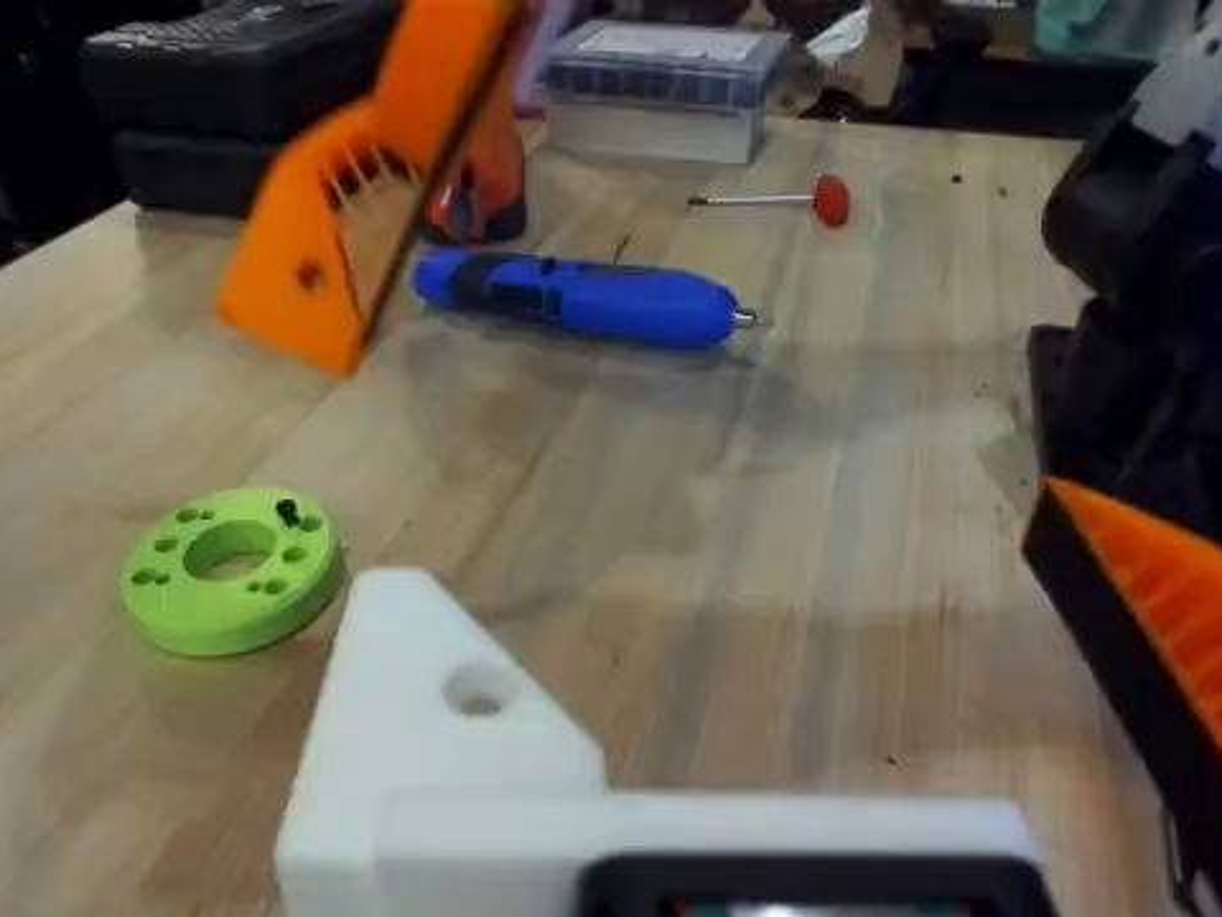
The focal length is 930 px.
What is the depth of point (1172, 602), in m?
0.177
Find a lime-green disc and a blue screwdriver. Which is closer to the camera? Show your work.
Lime-green disc: pixel (232, 571), depth: about 40.9 cm
Blue screwdriver: pixel (658, 306), depth: about 53.5 cm
Comparison: 40.9 < 53.5
Closer: lime-green disc
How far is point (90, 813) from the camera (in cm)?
31.9
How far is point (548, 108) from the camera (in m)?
0.840
